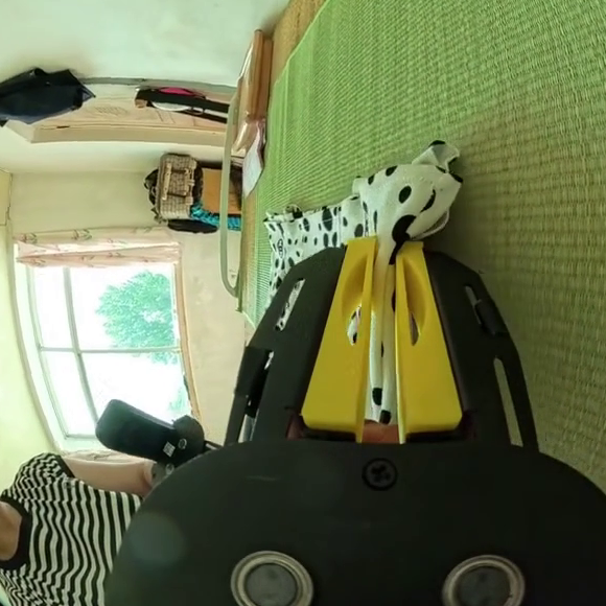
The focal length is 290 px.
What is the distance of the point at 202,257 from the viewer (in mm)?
2984

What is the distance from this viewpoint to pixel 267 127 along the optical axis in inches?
28.50

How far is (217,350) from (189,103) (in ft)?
8.655

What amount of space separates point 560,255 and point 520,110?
0.086 m

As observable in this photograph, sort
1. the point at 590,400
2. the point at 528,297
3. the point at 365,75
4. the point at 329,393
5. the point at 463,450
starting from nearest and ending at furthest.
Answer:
the point at 463,450 → the point at 329,393 → the point at 590,400 → the point at 528,297 → the point at 365,75

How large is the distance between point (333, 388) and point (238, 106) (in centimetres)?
122.1

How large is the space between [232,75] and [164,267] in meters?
2.428

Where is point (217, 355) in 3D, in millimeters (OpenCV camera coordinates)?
(-966, 597, 3316)

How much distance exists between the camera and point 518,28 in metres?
0.087

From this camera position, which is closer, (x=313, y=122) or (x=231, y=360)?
(x=313, y=122)

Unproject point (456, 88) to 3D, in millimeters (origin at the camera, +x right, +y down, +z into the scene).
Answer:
(100, -149, 147)

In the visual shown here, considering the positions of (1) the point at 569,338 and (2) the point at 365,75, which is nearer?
(1) the point at 569,338

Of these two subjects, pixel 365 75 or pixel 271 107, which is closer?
pixel 365 75

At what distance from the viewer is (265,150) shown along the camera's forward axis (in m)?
0.743

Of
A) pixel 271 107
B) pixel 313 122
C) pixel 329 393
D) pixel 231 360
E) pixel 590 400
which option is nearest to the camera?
pixel 329 393

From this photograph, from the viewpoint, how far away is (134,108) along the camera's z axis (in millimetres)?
1274

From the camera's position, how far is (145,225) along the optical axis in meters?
2.744

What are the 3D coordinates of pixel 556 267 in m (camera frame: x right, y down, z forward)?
(0.122, -0.012, 0.106)

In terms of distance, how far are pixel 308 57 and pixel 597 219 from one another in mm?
529

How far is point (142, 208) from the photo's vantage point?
2.690 m

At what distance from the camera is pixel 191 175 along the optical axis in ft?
6.930

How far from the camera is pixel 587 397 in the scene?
0.093 metres

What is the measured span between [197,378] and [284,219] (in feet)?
10.689
